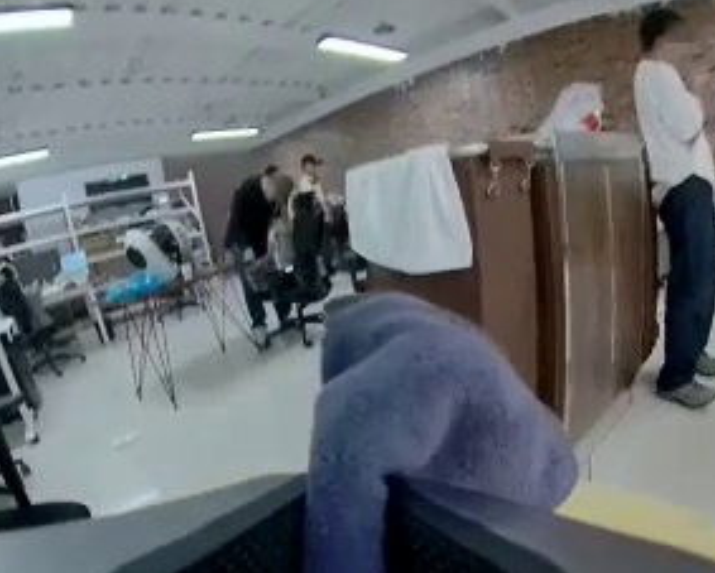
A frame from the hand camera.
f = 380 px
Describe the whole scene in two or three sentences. This is a wide, tilted view of a workspace with a pale floor, ceiling lights and a brick wall. A bluish-purple cloth hangs between dark gripper parts in the foreground, in front of a brown cabinet-like unit with a white cloth draped over it. People stand in the background and on the right, and there are office chairs, desks and white shelving on the left.
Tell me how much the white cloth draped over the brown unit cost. I can't tell what the white cloth cost from a photo.
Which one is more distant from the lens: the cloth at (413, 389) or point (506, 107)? Point (506, 107) is further away.
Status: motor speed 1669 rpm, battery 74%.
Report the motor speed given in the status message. The motor speed is 1669 rpm.
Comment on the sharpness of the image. The image is rather soft and blurry, with little fine detail.
